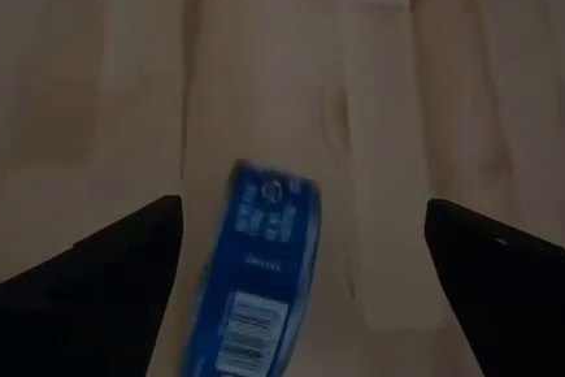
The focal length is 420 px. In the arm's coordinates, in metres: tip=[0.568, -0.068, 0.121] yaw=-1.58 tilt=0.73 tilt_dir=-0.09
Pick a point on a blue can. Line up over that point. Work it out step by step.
Blue can: pixel (253, 286)
Where the gripper would land: (279, 265)
Offset right in the picture ≈ -0.014 m
Offset up in the picture ≈ -0.015 m
Picture right, in the arm's axes = (cos(yaw), sin(yaw)) = (cos(-1.58), sin(-1.58)) = (-0.009, -1.000)
Picture up, in the arm's axes = (-sin(yaw), cos(yaw)) = (1.000, -0.009)
Move = offset right × picture right + offset up × picture up = -0.014 × (-0.009, -1.000) + (-0.015) × (1.000, -0.009) = (-0.015, 0.014) m
Goal = tip + move = (0.568, -0.068) + (-0.015, 0.014) = (0.553, -0.054) m
Length of the move = √((-0.015)² + 0.014²) = 0.021 m
Lined up already (within 0.02 m)? 0.021 ≥ 0.02, so no
